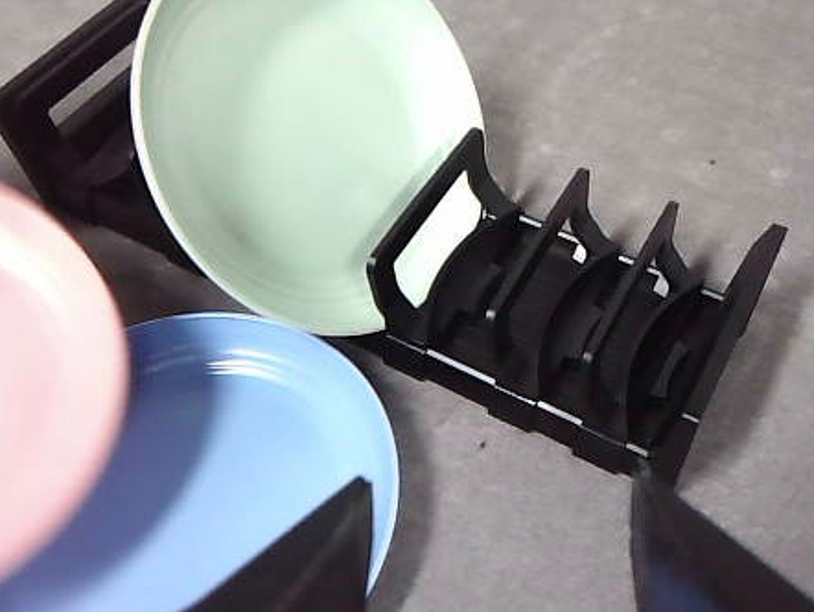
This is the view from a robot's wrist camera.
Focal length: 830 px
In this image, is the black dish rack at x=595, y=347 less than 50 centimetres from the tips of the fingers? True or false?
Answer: True
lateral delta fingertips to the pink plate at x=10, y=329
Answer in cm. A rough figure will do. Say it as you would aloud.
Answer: Twenty-one centimetres left
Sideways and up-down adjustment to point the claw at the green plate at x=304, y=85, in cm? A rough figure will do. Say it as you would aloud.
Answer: Ten centimetres left, two centimetres up
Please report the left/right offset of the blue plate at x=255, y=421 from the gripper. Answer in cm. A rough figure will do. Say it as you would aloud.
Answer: Twelve centimetres left
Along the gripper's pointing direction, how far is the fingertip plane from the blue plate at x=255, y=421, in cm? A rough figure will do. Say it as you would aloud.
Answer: Twenty-six centimetres
